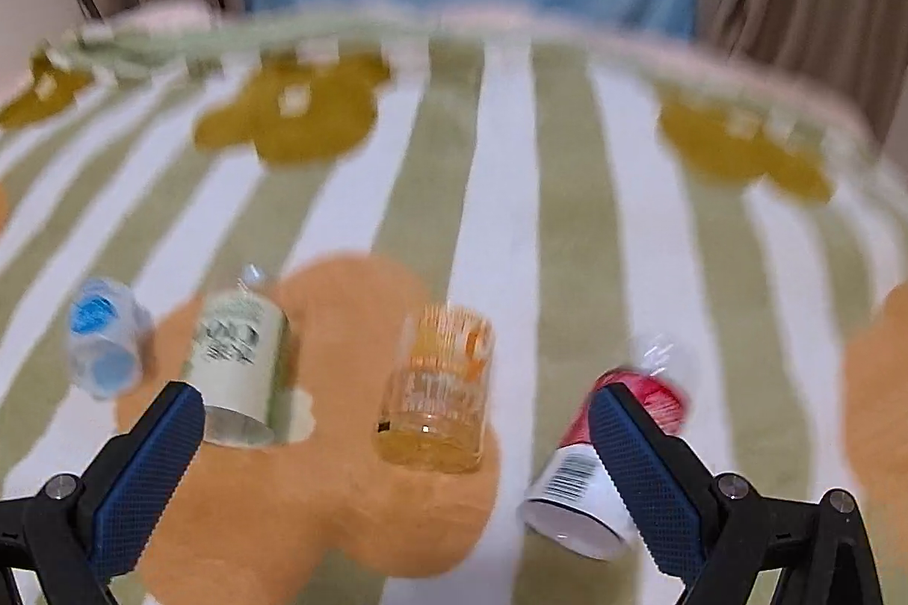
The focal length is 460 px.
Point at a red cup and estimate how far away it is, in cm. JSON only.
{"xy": [577, 489], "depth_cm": 17.8}
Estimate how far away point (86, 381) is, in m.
0.285
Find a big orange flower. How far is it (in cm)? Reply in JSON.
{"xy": [317, 464], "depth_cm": 25.3}
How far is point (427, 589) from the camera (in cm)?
19.5
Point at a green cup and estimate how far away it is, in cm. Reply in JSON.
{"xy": [242, 362], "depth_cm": 25.4}
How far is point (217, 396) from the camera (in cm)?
23.5
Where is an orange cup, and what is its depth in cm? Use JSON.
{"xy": [436, 388], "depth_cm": 22.7}
